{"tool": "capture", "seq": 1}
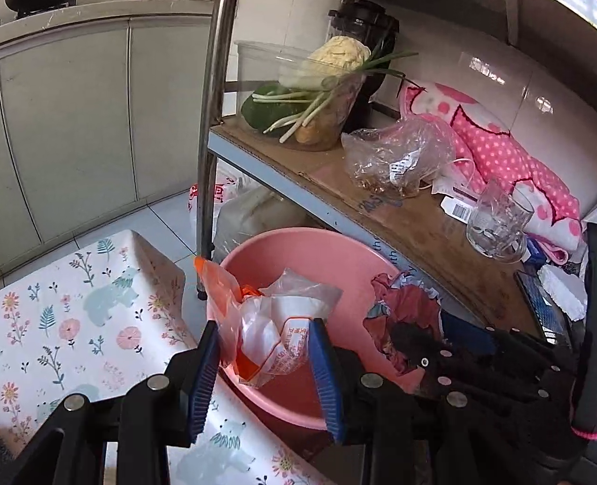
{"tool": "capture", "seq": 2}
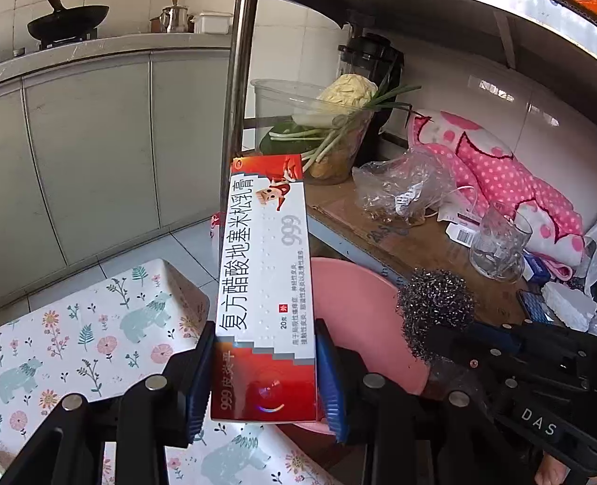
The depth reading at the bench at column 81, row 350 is 21.2cm.
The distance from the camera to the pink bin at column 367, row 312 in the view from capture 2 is 39.3cm.
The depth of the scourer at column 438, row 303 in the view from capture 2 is 15.9cm.
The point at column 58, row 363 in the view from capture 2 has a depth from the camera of 19.1cm.
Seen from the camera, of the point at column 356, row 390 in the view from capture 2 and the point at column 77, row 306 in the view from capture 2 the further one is the point at column 77, row 306 in the view from capture 2.
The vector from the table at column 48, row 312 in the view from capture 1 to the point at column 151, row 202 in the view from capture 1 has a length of 91.7cm.
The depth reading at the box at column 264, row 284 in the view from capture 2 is 11.7cm.
